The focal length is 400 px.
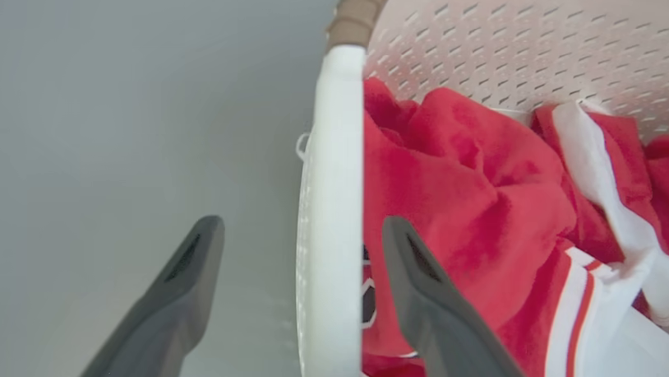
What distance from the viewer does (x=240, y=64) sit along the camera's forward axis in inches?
8.63

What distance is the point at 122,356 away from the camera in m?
0.06

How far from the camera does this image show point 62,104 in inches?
7.60

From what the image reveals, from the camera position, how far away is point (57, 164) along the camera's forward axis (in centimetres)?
19.1

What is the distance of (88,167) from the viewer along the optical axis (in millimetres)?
195

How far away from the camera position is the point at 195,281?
8.2 centimetres

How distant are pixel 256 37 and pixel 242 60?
0.051 feet

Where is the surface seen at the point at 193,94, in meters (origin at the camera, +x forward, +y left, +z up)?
(0.211, 0.076, 0.051)

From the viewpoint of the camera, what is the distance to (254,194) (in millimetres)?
214

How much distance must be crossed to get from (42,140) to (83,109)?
0.03m

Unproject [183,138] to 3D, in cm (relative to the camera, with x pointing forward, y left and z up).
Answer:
(20.9, 8.0, 2.7)

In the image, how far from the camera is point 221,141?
0.21 m

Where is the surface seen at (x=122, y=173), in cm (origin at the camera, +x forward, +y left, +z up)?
(20.0, 11.0, 0.8)

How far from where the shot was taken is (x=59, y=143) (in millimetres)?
192
